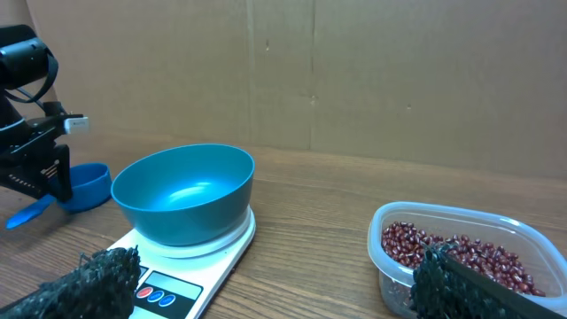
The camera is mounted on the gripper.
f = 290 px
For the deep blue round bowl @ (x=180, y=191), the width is 139mm.
